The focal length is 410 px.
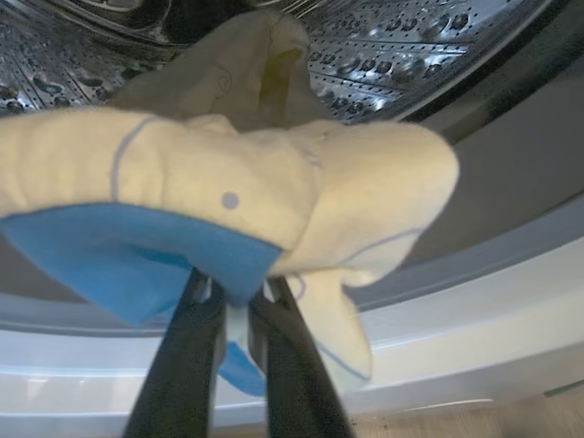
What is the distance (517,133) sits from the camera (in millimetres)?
161

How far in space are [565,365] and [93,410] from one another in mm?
302

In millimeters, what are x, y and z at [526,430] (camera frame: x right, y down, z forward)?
(265, 239, 506)

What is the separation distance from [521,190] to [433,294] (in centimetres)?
6.5

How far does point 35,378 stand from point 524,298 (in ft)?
0.844

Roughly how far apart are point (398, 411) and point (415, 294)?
30.7 centimetres

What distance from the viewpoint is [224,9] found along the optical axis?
0.423 metres

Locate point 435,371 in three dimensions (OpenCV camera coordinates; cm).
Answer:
(8.0, 8.6, 24.8)

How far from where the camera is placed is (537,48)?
0.526 feet

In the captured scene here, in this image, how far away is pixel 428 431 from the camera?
1.611ft

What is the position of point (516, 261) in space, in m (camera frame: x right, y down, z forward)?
(0.087, 0.016, 0.171)

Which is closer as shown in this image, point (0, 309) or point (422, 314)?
point (0, 309)

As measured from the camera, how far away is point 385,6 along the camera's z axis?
386mm

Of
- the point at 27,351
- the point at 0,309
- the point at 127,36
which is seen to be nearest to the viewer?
the point at 0,309

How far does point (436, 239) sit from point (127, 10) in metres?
0.404

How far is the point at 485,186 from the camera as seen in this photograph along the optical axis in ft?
0.540

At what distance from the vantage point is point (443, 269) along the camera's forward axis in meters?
0.172

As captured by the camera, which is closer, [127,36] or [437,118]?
[437,118]

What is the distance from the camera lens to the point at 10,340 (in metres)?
0.188

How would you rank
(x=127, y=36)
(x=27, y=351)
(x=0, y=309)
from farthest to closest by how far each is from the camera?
(x=127, y=36)
(x=27, y=351)
(x=0, y=309)

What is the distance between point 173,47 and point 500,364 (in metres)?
0.419

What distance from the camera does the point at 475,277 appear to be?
18.1 centimetres
